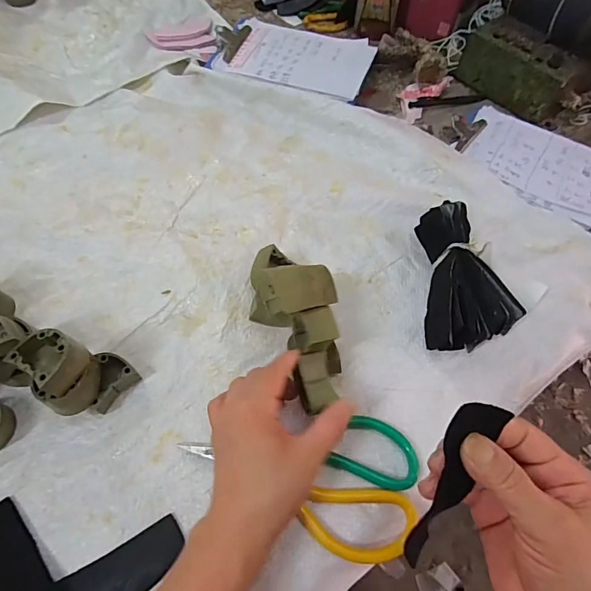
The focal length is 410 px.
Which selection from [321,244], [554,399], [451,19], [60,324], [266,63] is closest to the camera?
[60,324]

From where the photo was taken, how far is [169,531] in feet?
1.030

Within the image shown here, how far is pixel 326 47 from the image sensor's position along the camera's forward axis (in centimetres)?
60.1

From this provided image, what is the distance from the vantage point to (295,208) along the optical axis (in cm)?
47.2

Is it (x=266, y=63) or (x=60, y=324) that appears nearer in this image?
(x=60, y=324)

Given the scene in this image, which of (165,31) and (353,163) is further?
(165,31)

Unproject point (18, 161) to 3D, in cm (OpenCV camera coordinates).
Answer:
(-33.0, -15.9, 48.4)

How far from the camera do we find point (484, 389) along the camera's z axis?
0.375 meters

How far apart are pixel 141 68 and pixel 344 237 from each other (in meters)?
0.413

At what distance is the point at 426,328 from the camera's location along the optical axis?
40.2 centimetres

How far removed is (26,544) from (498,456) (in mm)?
339

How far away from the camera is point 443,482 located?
23.0 centimetres

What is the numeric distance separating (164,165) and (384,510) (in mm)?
441

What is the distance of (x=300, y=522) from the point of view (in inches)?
12.44

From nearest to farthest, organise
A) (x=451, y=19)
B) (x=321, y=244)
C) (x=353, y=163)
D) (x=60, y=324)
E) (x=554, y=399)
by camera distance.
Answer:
(x=60, y=324)
(x=321, y=244)
(x=353, y=163)
(x=451, y=19)
(x=554, y=399)

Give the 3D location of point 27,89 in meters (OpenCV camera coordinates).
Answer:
(-0.352, -0.270, 0.534)

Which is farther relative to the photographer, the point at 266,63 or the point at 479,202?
the point at 266,63

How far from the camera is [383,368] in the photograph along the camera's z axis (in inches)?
15.05

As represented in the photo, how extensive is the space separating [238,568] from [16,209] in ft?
1.434

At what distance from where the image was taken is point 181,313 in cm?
40.3

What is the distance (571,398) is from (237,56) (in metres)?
1.143

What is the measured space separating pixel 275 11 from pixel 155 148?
393 mm

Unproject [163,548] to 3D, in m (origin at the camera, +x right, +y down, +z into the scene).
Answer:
(-0.100, 0.191, 0.308)
